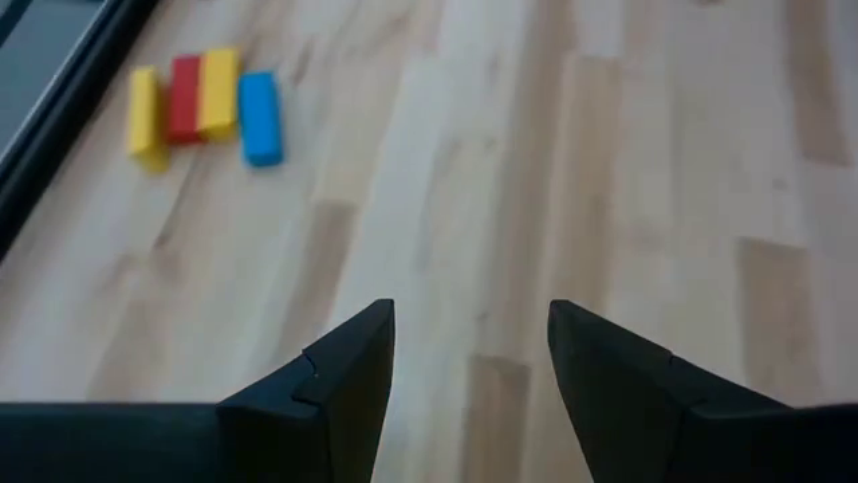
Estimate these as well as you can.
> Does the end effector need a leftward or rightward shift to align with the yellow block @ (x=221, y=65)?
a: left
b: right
a
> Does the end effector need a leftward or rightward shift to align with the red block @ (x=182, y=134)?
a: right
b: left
b
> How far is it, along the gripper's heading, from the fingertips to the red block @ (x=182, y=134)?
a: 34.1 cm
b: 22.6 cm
b
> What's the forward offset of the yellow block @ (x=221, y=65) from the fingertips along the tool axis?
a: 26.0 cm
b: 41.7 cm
a
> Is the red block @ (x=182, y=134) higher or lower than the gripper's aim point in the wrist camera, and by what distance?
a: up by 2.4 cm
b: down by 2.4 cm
a
